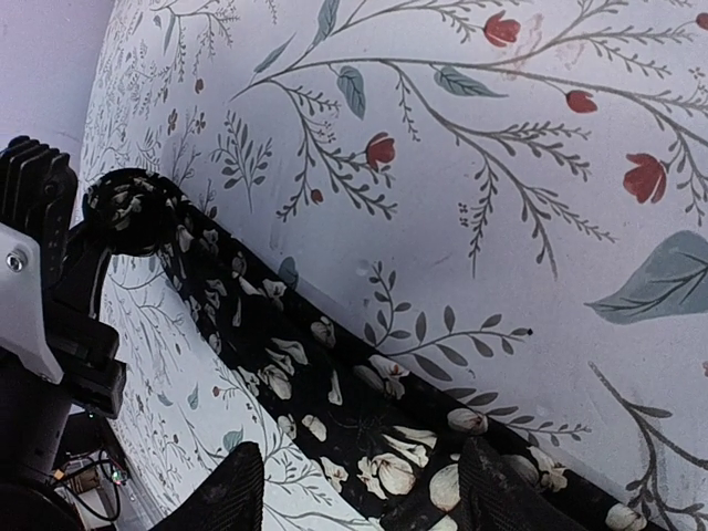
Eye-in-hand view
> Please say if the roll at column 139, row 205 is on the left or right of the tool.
Left!
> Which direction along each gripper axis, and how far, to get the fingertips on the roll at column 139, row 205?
Left 5.1in, up 1.3in and forward 5.2in
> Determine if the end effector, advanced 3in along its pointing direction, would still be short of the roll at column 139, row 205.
yep
